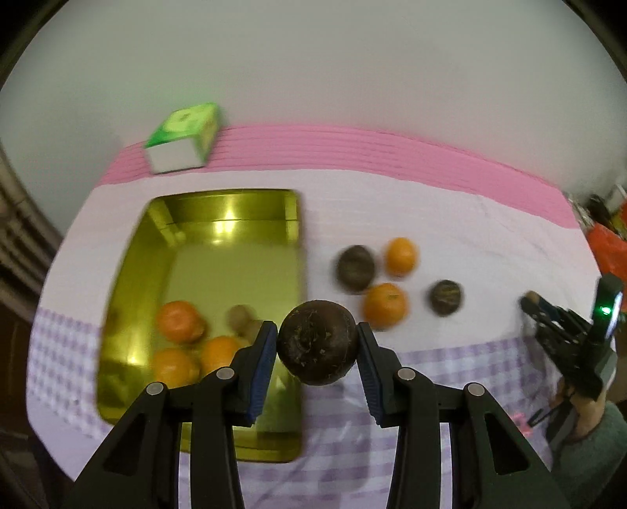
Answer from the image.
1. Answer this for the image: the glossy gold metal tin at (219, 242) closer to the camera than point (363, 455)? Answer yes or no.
no
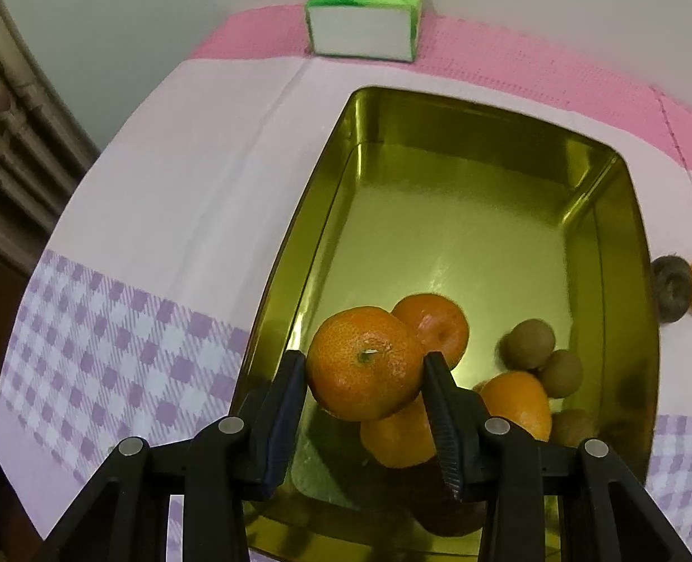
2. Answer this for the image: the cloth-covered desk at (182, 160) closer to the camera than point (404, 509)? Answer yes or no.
no
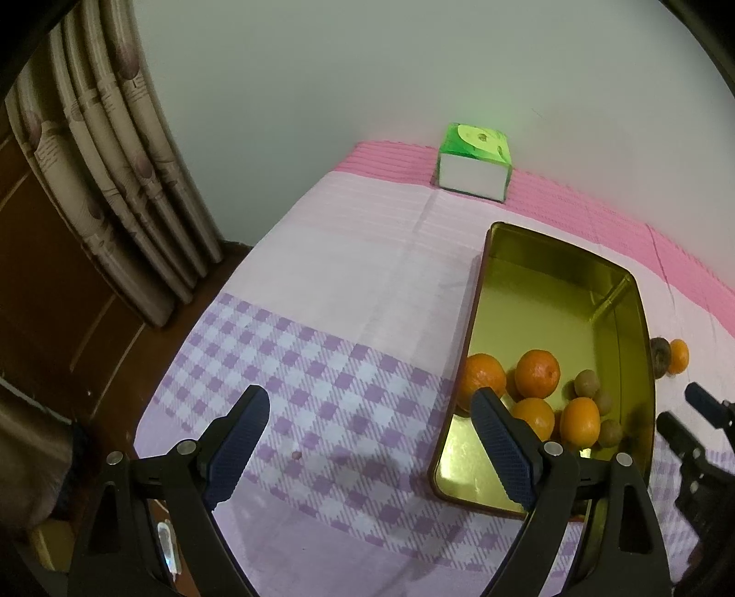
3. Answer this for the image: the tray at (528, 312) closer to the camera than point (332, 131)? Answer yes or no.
yes
